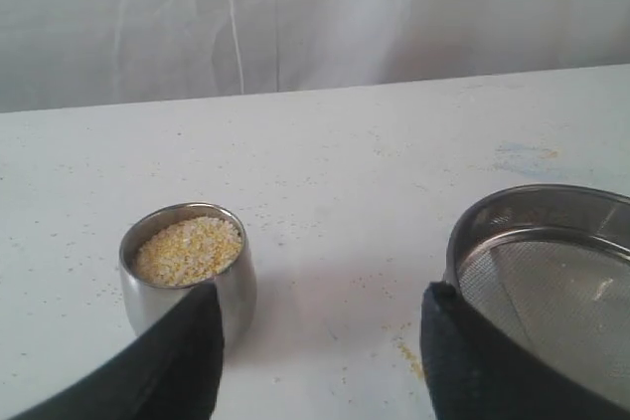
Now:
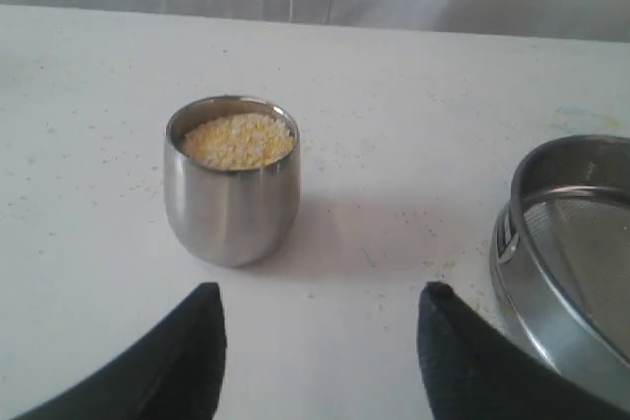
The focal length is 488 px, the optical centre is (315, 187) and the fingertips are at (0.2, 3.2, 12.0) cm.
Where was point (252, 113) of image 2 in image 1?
[201, 217]
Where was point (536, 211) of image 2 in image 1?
[480, 262]
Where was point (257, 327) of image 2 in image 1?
out of view
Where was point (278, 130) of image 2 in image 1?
[226, 233]
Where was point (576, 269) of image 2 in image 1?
[522, 313]
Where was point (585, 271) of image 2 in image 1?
[530, 314]
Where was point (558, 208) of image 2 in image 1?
[502, 254]
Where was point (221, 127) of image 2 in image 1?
[172, 237]
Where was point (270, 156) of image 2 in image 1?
[220, 262]
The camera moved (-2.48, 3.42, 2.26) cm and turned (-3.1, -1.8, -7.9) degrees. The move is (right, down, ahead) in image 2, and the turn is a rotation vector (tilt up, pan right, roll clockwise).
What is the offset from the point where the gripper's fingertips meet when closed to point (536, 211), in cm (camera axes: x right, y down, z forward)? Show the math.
Match in image 1: (480, 262)
Lens distortion: small
Corrected for the turn = (480, 262) rotated by (3.1, 1.8, 7.9) degrees = (486, 259)
Disparity in x = 486 - 536 = -50 px
Pixels from centre = 486 - 315 = 171 px
Depth = (focal length * move right - pixels from centre * move ahead) / disparity = (488 * (-2.48) - 171 * 2.26) / (-50) = (-1210.24 - 386.46) / (-50) = -1596.7 / (-50) = 31.9 cm
Right of the camera: about 14.3 cm
Down from the camera: about 1.6 cm
From the fingertips = (right, down, depth) - fingertips = (14.3, 1.6, 31.9) - (0.2, 3.2, 12.0) = (14.1, -1.6, 19.9) cm
Between the fingers? no
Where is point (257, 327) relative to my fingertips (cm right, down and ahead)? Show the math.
Match in image 1: out of view, so can't triangulate
Estimated depth: about 25.5 cm
Right of the camera = (x - centre x) * depth / focal length = (257 - 315) * 25.5 / 488 = -3.0 cm
Down from the camera = (y - centre y) * depth / focal length = (327 - 187) * 25.5 / 488 = 7.3 cm
From the fingertips = (right, down, depth) - fingertips = (-3.0, 7.3, 25.5) - (0.2, 3.2, 12.0) = (-3.2, 4.1, 13.5) cm
Between the fingers? no
